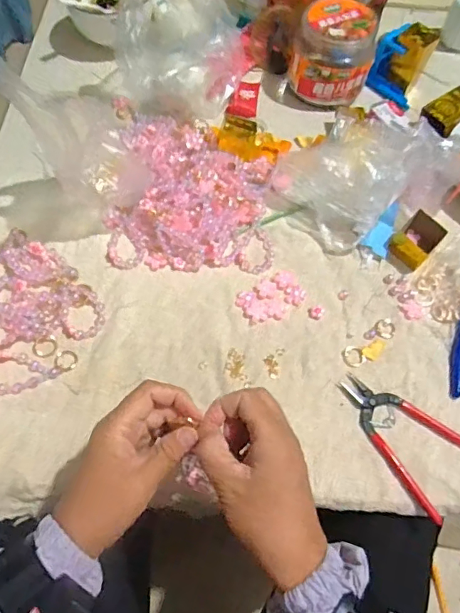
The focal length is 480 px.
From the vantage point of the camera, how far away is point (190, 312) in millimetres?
520

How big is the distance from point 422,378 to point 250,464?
0.818ft

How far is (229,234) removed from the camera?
56.5 centimetres

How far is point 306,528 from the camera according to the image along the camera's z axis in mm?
323

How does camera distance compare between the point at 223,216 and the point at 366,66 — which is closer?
the point at 223,216

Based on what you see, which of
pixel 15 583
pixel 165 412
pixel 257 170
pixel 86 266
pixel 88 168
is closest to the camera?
pixel 15 583

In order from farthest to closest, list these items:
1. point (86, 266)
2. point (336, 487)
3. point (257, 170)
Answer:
point (257, 170) → point (86, 266) → point (336, 487)

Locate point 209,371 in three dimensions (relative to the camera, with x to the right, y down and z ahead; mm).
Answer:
(-21, 67, 487)

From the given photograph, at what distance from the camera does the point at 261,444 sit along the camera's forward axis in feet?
1.10

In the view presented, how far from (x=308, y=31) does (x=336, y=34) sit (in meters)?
0.05

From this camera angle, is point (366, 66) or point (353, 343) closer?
point (353, 343)

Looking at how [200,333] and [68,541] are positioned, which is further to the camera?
[200,333]

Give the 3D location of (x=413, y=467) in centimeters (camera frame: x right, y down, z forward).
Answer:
(17.3, 15.2, 45.1)

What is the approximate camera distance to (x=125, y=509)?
1.084 feet

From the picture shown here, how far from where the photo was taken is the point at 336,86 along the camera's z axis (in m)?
0.64

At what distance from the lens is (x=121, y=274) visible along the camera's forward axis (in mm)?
538

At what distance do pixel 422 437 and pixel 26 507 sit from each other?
380mm

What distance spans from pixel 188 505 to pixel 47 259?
304mm

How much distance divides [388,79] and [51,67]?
1.609ft

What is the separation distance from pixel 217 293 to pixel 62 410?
202 mm

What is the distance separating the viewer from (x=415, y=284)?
1.791 feet

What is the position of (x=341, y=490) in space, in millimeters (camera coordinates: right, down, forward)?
(104, 170, 440)

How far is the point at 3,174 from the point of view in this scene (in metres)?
0.61
